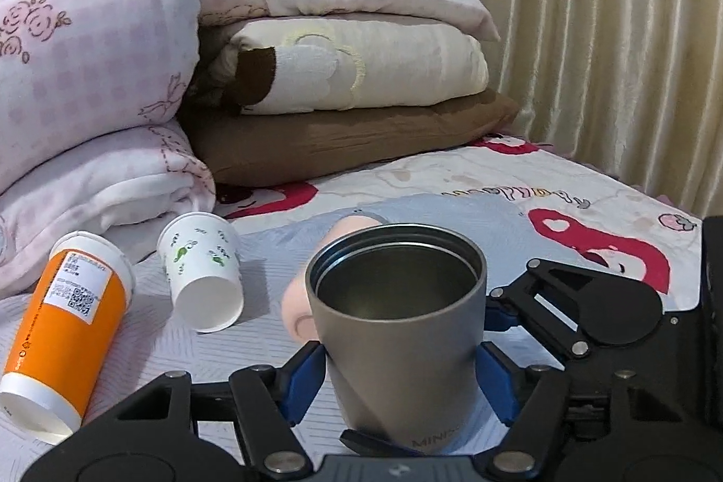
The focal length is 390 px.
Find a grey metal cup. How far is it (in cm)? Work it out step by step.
Position in the image: (396, 295)
Edges: (389, 440), (398, 224)
Span in the image = sqrt((398 - 389)^2 + (440 - 224)^2) = 216 px
Actual span: about 9.5 cm
Distance from the camera = focal length * actual span / span in the image = 390 * 9.5 / 216 = 17.2 cm
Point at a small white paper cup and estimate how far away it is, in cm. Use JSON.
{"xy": [198, 245], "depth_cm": 26.5}
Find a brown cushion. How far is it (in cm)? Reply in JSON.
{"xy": [254, 151], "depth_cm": 50.4}
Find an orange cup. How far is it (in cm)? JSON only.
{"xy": [82, 295], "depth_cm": 19.5}
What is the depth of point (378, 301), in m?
0.18
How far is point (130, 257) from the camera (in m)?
0.35
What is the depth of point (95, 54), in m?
0.24
